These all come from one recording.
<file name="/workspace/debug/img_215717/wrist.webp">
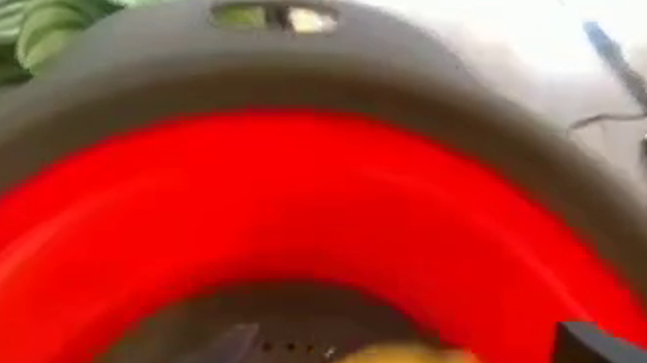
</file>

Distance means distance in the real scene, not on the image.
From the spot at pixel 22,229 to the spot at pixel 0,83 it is 0.163 m.
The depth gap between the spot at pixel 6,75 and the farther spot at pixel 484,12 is 1.661 m.
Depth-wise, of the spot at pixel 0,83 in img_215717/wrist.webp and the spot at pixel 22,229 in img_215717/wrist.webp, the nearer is the spot at pixel 22,229 in img_215717/wrist.webp.
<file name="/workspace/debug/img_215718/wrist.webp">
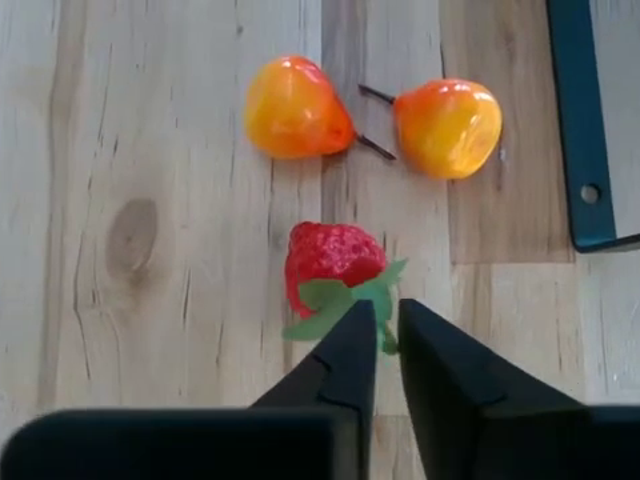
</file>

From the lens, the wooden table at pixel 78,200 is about 0.157 m away.
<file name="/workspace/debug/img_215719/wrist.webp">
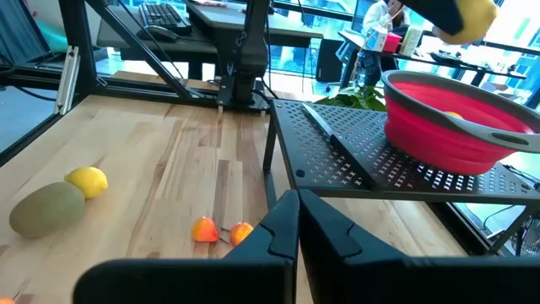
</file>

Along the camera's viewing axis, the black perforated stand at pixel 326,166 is 0.308 m out.
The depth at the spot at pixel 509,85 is 3.736 m.
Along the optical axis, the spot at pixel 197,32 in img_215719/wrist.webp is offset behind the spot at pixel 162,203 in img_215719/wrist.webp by 0.622 m.
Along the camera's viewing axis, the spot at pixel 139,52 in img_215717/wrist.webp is 0.153 m out.
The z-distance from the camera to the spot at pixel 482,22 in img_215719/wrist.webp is 0.243 m.
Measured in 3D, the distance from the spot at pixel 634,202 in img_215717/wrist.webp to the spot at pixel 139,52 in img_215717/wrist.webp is 0.119 m.
